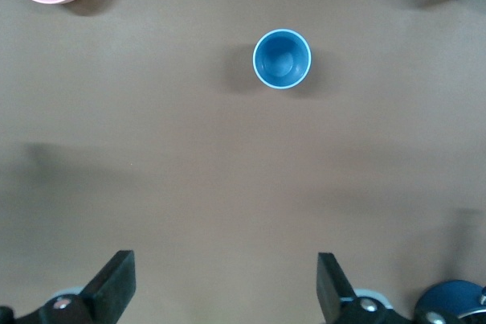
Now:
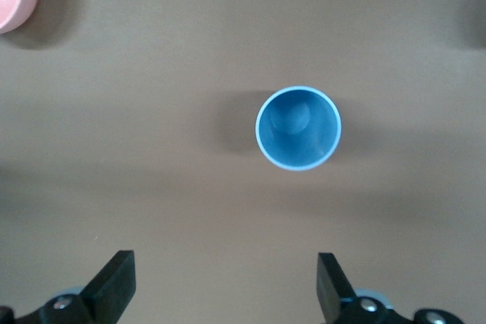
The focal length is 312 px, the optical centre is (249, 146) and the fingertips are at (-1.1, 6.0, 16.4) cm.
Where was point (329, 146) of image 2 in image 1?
[304, 72]
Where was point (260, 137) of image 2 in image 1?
[256, 66]
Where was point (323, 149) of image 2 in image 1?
[300, 75]
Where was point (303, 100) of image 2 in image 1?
[287, 50]
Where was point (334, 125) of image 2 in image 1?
[307, 56]
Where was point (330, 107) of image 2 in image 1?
[304, 46]
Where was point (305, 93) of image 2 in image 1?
[288, 39]
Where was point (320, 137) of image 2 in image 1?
[299, 70]
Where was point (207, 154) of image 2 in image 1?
[218, 94]
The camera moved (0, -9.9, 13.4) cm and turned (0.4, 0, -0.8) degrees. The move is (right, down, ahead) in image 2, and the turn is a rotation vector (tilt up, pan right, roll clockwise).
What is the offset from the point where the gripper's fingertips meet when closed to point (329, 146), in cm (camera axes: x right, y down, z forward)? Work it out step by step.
Same point in image 1: (304, 72)
Lens distortion: small
Corrected for the turn = (304, 72) rotated by (-0.4, 0, 0.8) degrees = (305, 75)
Disparity in y = 75 - 146 = -71 px
Pixels from centre = 75 - 146 = -71 px
Depth = (focal length × move down - pixels from centre × move ahead) / disparity = (312 × (-9.9) - (-71) × 13.4) / (-71) = (-3088.8 - (-951.4)) / (-71) = -2137.4 / (-71) = 30.1 cm
Right of the camera = (x - centre x) × depth / focal length = (329 - 249) × 30.1 / 312 = 7.7 cm
Down from the camera = (y - centre y) × depth / focal length = (146 - 146) × 30.1 / 312 = 0.0 cm
Offset = (right, down, depth) - fingertips = (7.7, 0.0, 30.1) - (-1.1, 6.0, 16.4) = (8.8, -6.0, 13.7) cm
Is that point where the fingertips would close? no
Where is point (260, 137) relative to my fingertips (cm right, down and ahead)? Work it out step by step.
Same point in image 1: (256, 66)
Lens distortion: small
Corrected for the turn = (256, 66) rotated by (-0.4, 0, 0.8) degrees = (257, 68)
Disparity in y = 68 - 137 = -69 px
Pixels from centre = 68 - 146 = -78 px
Depth = (focal length × move down - pixels from centre × move ahead) / disparity = (312 × (-9.9) - (-78) × 13.4) / (-69) = (-3088.8 - (-1045.2)) / (-69) = -2043.6 / (-69) = 29.6 cm
Right of the camera = (x - centre x) × depth / focal length = (260 - 249) × 29.6 / 312 = 1.0 cm
Down from the camera = (y - centre y) × depth / focal length = (137 - 146) × 29.6 / 312 = -0.9 cm
Offset = (right, down, depth) - fingertips = (1.0, -0.9, 29.6) - (-1.1, 6.0, 16.4) = (2.1, -6.9, 13.2) cm
Is that point where the fingertips would close? no
